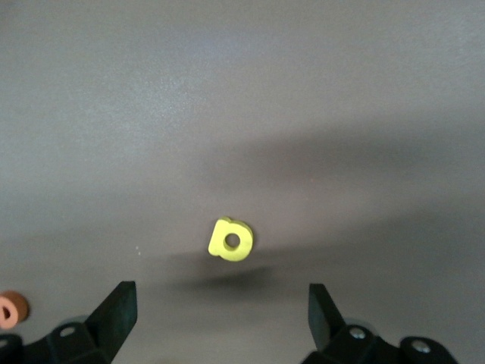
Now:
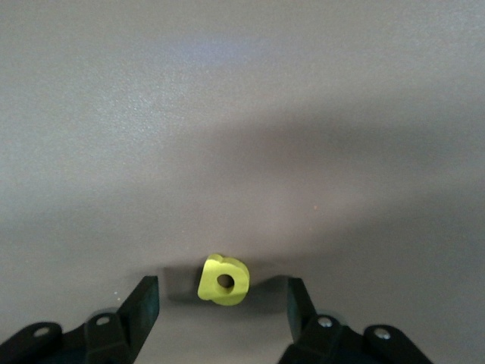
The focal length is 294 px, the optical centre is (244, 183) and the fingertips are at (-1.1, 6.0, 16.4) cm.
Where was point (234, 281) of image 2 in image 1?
[240, 240]
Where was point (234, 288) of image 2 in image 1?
[240, 246]
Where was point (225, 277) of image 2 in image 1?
[232, 235]
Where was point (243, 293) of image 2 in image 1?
[247, 250]
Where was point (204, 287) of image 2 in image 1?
[214, 244]
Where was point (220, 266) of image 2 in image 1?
[228, 226]
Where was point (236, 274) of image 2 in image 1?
[242, 233]
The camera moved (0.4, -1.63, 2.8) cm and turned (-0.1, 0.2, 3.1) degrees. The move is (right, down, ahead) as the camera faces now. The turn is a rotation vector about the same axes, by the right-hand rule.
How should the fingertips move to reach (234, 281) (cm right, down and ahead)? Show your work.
Match in image 1: (240, 240)
Lens distortion: small
Corrected for the turn = (240, 240) rotated by (0.1, -0.2, -3.1) degrees = (242, 240)
Shift in y = 240 - 281 = -41 px
Pixels from centre = 240 - 183 = 57 px
Depth = (focal length · move down - pixels from centre · move ahead) / shift = (294 · (-1.63) - 57 · 2.8) / (-41) = (-479.22 - 159.6) / (-41) = -638.82 / (-41) = 15.6 cm
Right of the camera = (x - centre x) · depth / focal length = (234 - 244) · 15.6 / 294 = -0.5 cm
Down from the camera = (y - centre y) · depth / focal length = (281 - 183) · 15.6 / 294 = 5.2 cm
From the fingertips = (right, down, depth) - fingertips = (-0.5, 5.2, 15.6) - (-1.1, 6.0, 16.4) = (0.6, -0.8, -0.8) cm
Between the fingers? yes
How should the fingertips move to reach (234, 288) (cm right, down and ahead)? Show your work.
Match in image 1: (240, 246)
Lens distortion: small
Corrected for the turn = (240, 246) rotated by (0.1, -0.2, -3.1) degrees = (242, 246)
Shift in y = 246 - 288 = -42 px
Pixels from centre = 246 - 183 = 63 px
Depth = (focal length · move down - pixels from centre · move ahead) / shift = (294 · (-1.63) - 63 · 2.8) / (-42) = (-479.22 - 176.4) / (-42) = -655.62 / (-42) = 15.6 cm
Right of the camera = (x - centre x) · depth / focal length = (234 - 244) · 15.6 / 294 = -0.5 cm
Down from the camera = (y - centre y) · depth / focal length = (288 - 183) · 15.6 / 294 = 5.6 cm
From the fingertips = (right, down, depth) - fingertips = (-0.5, 5.6, 15.6) - (-1.1, 6.0, 16.4) = (0.6, -0.4, -0.8) cm
Between the fingers? yes
